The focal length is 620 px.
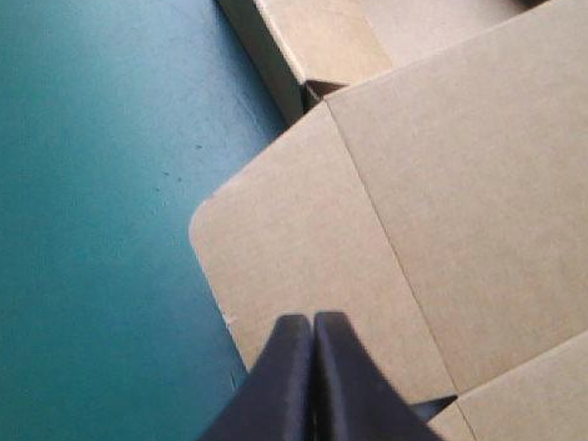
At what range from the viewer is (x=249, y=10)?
385 millimetres

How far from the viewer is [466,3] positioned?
47.3 centimetres

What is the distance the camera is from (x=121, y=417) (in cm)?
37.4

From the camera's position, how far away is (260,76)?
45.9cm

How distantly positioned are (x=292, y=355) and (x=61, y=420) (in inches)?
12.72

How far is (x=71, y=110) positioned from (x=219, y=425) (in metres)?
0.417

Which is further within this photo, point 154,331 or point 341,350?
point 154,331

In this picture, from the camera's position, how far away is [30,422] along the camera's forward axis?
0.375 metres

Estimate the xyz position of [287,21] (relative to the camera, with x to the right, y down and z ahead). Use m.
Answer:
(-0.004, -0.114, 0.352)

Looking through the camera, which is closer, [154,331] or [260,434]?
[260,434]

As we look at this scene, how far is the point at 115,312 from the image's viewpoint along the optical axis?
0.398m

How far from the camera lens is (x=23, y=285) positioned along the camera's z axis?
407mm

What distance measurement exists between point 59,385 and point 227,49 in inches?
10.33

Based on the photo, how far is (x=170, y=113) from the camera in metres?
0.451

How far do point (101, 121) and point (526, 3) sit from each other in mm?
335

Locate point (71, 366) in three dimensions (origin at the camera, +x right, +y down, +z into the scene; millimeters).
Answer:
(-135, 89, 386)

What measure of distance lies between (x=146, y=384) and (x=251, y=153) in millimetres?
168

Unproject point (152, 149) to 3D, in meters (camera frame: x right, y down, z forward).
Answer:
(-0.100, -0.051, 0.440)

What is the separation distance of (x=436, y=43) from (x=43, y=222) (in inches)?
12.24

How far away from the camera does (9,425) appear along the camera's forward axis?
14.77 inches
